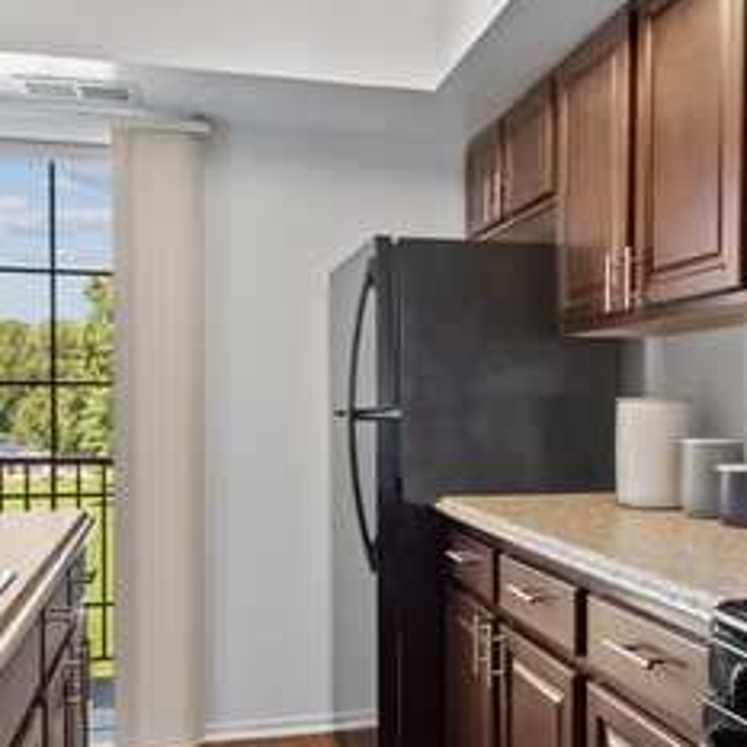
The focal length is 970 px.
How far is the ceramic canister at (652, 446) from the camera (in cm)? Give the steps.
Edge pixels: (652, 397), (652, 509)
Physical size ≈ 27.8 cm
Apparent size = 509 - 397 = 112 px
Distance = focal length × physical size / apparent size = 970 × 27.8 / 112 = 240.8 cm
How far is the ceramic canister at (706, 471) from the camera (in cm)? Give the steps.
Edge pixels: (711, 437), (711, 517)
Physical size ≈ 18.7 cm
Apparent size = 517 - 437 = 80 px
Distance = focal length × physical size / apparent size = 970 × 18.7 / 80 = 226.7 cm
